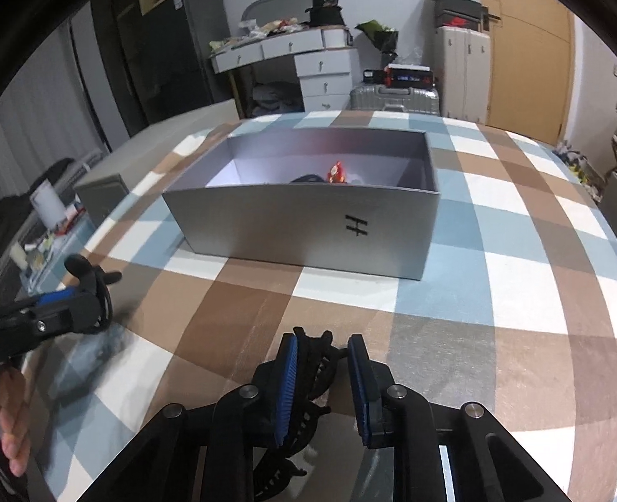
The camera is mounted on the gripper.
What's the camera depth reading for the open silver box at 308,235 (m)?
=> Estimated at 0.153 m.
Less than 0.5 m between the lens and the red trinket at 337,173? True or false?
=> true
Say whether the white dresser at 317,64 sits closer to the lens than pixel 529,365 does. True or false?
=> false
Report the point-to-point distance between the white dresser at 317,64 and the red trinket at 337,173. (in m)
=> The distance is about 1.525 m.
